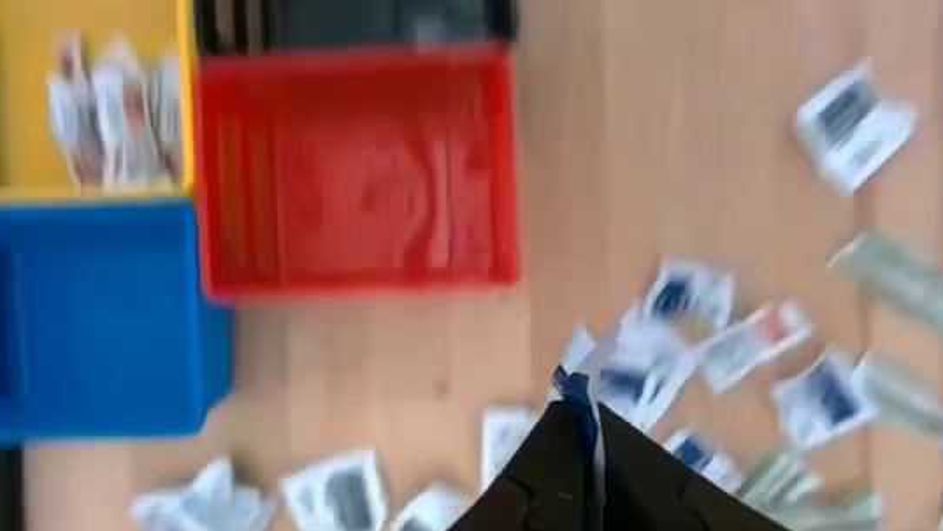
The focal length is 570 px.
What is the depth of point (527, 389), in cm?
31.9
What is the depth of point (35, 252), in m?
0.32
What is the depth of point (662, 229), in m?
0.32
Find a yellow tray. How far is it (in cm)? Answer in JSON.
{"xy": [11, 167], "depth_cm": 31.8}
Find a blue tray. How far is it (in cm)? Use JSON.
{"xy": [92, 336], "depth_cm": 32.3}
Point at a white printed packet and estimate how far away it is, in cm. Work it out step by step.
Pixel: (854, 129)
Endpoints: (818, 91), (885, 161)
Span in the image = √((885 - 818)² + (161 - 91)²) = 97 px
Physical span ≈ 5.3 cm
Distance from the camera = focal length · physical span / span in the image = 570 · 5.3 / 97 = 31.1 cm
